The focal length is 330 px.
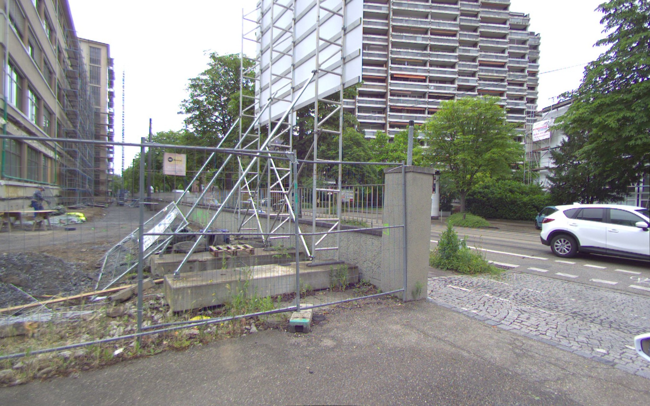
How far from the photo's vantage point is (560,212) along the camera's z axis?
1137 cm

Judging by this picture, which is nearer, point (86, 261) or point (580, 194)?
point (86, 261)

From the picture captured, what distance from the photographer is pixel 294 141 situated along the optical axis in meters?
15.6

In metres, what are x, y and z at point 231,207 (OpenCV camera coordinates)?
(-3.58, 0.08, 12.48)

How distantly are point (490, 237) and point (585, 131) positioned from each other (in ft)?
40.5

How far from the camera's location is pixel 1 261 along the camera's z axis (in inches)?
203

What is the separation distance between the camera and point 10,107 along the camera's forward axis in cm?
1924

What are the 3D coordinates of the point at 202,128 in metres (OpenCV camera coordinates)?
(-10.33, -6.18, 27.68)

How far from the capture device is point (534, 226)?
37.1 ft

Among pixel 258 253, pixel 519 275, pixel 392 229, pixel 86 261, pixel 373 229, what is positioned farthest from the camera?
pixel 519 275

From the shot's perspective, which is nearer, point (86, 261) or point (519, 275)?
point (86, 261)

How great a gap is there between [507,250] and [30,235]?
1660cm

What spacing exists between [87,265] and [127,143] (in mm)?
5059

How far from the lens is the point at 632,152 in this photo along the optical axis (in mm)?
22160

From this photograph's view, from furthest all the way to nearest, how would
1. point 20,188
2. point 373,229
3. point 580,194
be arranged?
point 580,194 > point 20,188 > point 373,229

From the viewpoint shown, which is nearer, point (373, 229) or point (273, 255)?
point (373, 229)

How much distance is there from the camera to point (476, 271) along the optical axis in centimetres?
791

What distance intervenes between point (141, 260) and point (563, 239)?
11.9m

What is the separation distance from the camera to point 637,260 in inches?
357

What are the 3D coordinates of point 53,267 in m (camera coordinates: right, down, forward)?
(-4.60, 1.01, 5.60)

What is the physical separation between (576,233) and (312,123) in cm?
940

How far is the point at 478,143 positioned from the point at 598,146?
8188mm

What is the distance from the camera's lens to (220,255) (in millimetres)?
5519
